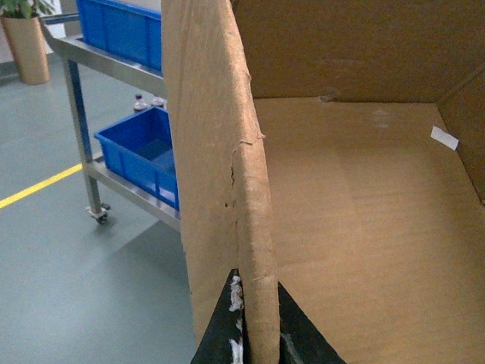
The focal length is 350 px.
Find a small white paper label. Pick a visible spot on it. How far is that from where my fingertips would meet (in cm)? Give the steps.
Where the fingertips would meet: at (249, 282), depth: about 10.0 cm
Small white paper label: at (442, 136), depth: about 36.9 cm
Forward = object depth - fingertip depth = 36.9 - 10.0 = 26.9 cm
Right of the fingertips: about 23.1 cm
Down from the fingertips: about -9.6 cm
Total distance = sqrt(forward^2 + right^2 + down^2) = sqrt(26.9^2 + 23.1^2 + (-9.6)^2) = 36.7 cm
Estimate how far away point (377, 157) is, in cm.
34.0
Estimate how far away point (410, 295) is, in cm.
28.6
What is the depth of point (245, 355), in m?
0.073
